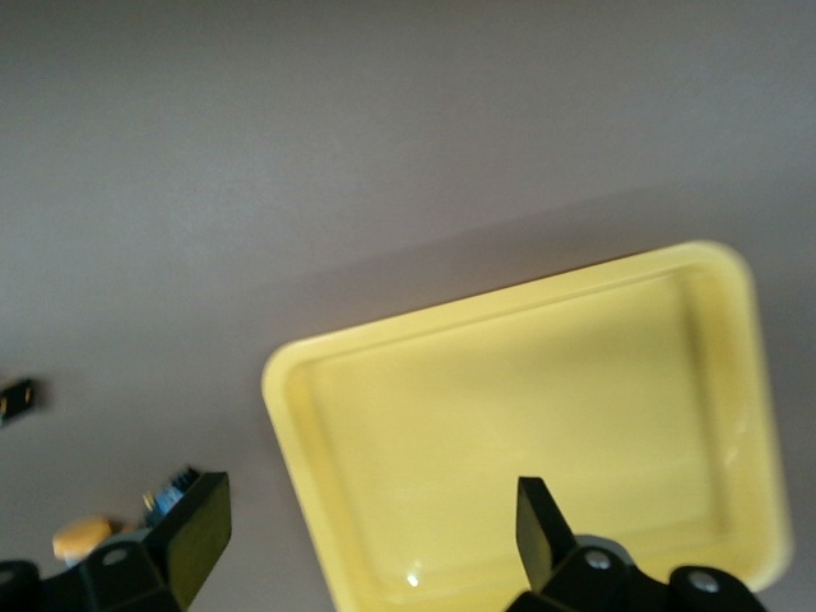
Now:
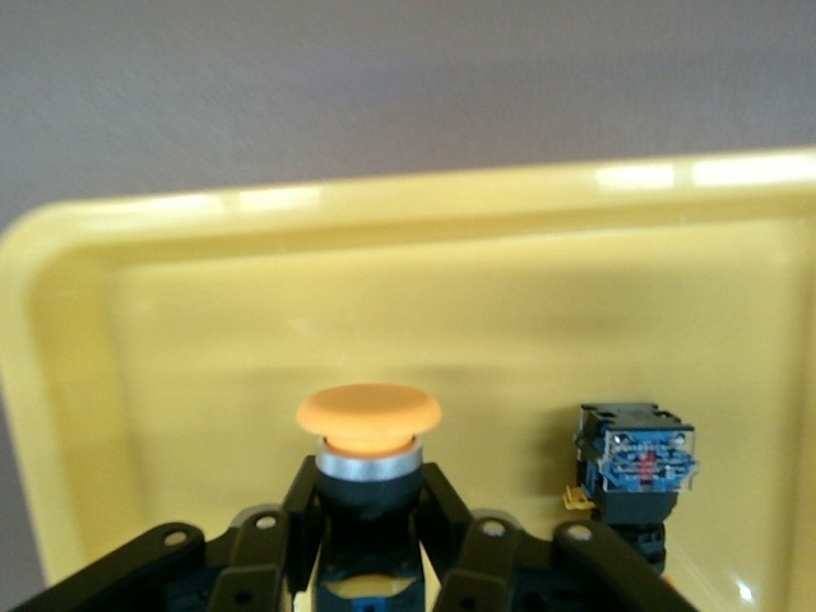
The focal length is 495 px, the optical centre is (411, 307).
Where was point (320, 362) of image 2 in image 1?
[421, 394]
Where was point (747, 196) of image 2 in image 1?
[631, 277]
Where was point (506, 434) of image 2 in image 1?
[530, 418]
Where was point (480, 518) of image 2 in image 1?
on the gripper
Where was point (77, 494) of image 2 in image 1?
[314, 479]
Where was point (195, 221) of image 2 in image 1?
[353, 340]
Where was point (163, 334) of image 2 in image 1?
[338, 393]
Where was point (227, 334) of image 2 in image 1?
[370, 388]
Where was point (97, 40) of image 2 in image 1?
[284, 254]
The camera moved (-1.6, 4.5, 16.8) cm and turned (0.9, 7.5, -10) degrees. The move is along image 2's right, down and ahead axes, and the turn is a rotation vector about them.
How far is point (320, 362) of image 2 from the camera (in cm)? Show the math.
Same point in image 1: (421, 394)
Lens distortion: small
With the camera's turn undone = (421, 394) rotated by (-0.9, -7.5, 10) degrees = (340, 397)
Parallax in y = 397 - 362 = 35 px
Pixels from centre = 397 - 307 = 90 px
Depth = (focal length × move down - pixels from centre × move ahead) / parallax = (495 × 4.5 - 90 × 16.8) / 35 = (2227.5 - 1512) / 35 = 715.5 / 35 = 20.4 cm
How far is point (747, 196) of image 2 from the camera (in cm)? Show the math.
Same point in image 1: (631, 277)
Lens distortion: small
With the camera's turn undone = (631, 277) rotated by (-0.9, -7.5, 10) degrees = (559, 317)
Parallax in x = 559 - 747 = -188 px
Pixels from centre = 559 - 411 = 148 px
Depth = (focal length × move right - pixels from centre × move ahead) / parallax = (495 × (-1.6) - 148 × 16.8) / (-188) = (-792 - 2486.4) / (-188) = -3278.4 / (-188) = 17.4 cm
